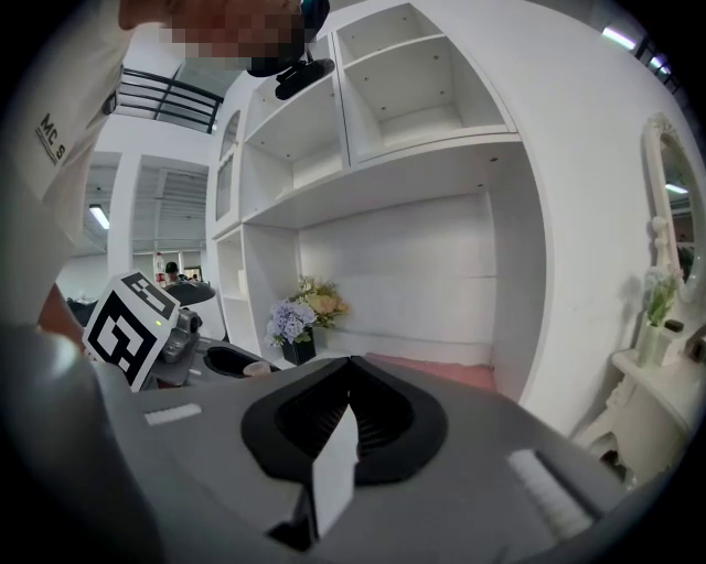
In camera coordinates, the spot at <340, 321> has a depth of 618 mm.
Relative to the spot at <455, 386>, the spot at <216, 328> is further back by 814 mm.
As the crow flies, the spot at <214, 214> to the spot at <340, 321> is 700 mm.
The distance from the camera to the spot at <399, 269> is 494 mm.
In the real scene, the spot at <399, 333> and the spot at <216, 328> are separated by 1099 mm, point to point.
A string stretched from the spot at <425, 256> to the spot at <399, 269> would measure 85 mm.
The spot at <399, 333> appears at a camera distance of 508 mm.
